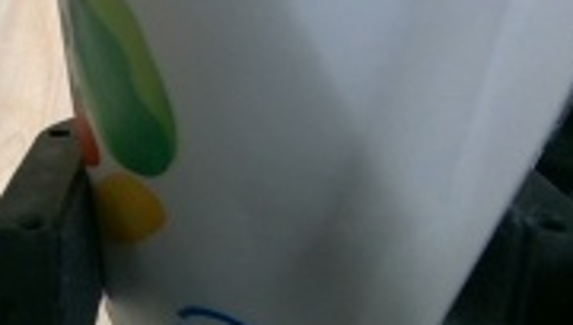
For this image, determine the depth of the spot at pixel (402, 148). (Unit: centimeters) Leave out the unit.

6.3

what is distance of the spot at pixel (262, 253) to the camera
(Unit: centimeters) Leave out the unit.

7.3

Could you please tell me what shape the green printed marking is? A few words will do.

A long, rounded oval

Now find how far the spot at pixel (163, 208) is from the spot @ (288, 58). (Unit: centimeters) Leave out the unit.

2.5

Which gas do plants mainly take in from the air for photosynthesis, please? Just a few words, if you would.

Carbon dioxide

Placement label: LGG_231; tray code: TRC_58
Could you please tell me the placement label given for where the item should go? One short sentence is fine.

The placement label is LGG_231.

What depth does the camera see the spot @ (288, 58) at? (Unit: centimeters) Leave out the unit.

5.9

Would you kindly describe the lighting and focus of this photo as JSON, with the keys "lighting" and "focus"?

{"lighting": "dim", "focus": "soft and blurry"}

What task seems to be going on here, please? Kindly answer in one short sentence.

The gripper seems to be grasping or handling a pale object with colourful printing on it.

